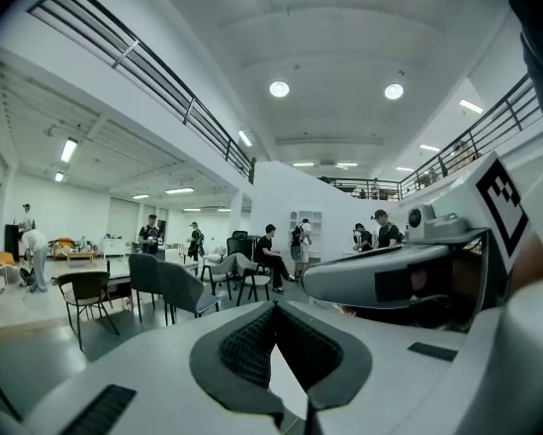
Question: Quick one: the surface at (220, 285) nearer the lens than the surface at (311, 148)?
A. No
B. Yes
Answer: B

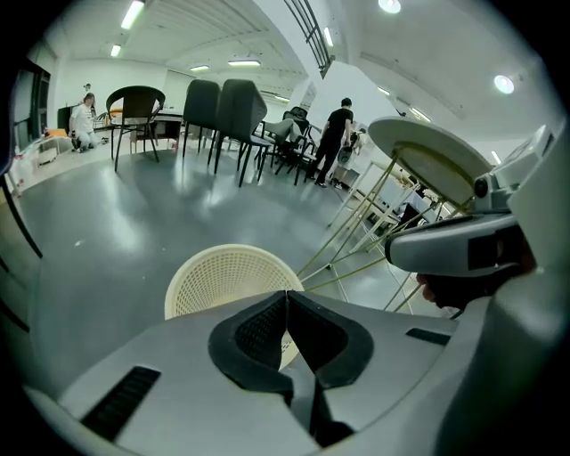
Question: Quick one: the surface at (272, 119) nearer the lens than the surface at (185, 174)?
A. Yes
B. No
Answer: B

